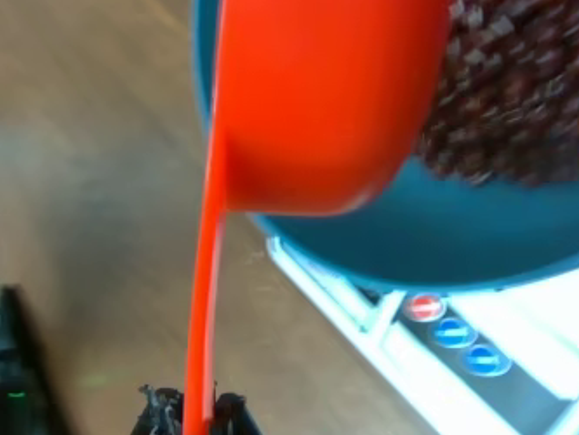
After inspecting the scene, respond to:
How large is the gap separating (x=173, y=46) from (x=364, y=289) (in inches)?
9.25

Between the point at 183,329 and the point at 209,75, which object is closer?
the point at 209,75

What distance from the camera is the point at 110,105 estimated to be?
454 mm

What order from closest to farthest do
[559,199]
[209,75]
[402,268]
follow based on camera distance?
[402,268]
[559,199]
[209,75]

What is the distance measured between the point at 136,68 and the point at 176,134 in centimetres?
8.1

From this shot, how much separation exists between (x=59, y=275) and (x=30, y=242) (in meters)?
0.091

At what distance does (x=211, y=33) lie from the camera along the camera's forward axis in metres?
0.192

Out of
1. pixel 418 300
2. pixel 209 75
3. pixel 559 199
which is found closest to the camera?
pixel 559 199

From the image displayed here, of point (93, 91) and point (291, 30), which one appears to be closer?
point (291, 30)

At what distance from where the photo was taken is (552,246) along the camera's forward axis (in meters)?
0.135

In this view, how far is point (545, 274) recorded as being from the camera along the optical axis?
11.2 cm

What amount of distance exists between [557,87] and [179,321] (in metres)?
0.276

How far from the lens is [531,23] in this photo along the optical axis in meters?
0.168

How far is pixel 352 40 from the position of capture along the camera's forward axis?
8.7 cm

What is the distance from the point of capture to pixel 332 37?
0.284ft

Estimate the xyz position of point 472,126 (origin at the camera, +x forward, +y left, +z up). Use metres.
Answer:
(0.180, -0.054, 0.028)

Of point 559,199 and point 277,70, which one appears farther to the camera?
point 559,199

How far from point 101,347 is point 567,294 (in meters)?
0.371

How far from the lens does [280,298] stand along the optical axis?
307 millimetres

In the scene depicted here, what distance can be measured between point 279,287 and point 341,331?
0.047 meters

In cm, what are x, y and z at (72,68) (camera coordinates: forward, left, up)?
(51.2, 20.6, 14.2)

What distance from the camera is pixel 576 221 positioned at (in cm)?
15.3

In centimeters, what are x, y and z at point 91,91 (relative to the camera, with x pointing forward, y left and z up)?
(48.3, 17.6, 11.2)
